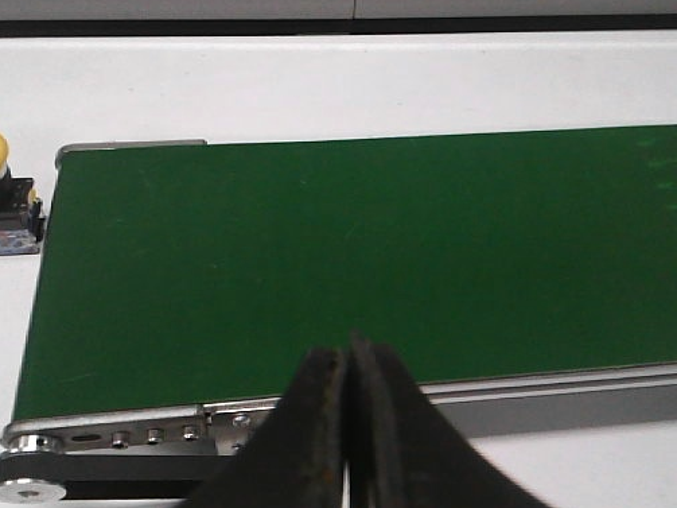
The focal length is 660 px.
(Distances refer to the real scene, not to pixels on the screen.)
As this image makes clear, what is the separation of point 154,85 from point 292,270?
24.2 centimetres

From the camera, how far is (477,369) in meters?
0.30

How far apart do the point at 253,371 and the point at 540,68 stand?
0.36m

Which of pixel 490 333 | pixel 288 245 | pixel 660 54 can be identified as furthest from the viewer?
pixel 660 54

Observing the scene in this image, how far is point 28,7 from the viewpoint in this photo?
0.51 metres

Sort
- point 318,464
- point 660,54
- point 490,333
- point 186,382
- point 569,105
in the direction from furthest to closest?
point 660,54 → point 569,105 → point 490,333 → point 186,382 → point 318,464

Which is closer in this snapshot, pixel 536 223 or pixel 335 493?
pixel 335 493

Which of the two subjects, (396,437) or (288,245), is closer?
(396,437)

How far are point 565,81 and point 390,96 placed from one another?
5.53 inches

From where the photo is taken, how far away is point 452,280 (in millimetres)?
323

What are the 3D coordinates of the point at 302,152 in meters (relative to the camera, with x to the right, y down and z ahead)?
(-0.020, -0.056, 0.366)

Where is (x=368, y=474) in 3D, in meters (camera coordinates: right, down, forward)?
(0.004, 0.032, 0.096)

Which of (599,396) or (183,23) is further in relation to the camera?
(183,23)

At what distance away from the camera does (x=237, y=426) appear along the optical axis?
11.36 inches

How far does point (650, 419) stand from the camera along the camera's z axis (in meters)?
0.35

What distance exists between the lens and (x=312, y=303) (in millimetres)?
312

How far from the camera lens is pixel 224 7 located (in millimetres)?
515

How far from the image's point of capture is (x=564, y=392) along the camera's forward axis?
0.31 meters

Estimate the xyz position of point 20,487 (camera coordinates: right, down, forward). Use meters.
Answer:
(-0.123, 0.090, 0.261)

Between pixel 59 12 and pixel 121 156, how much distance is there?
0.23 metres

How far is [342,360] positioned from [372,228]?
23.1 centimetres

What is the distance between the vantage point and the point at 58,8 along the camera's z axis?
1.665ft

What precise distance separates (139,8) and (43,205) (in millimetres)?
184
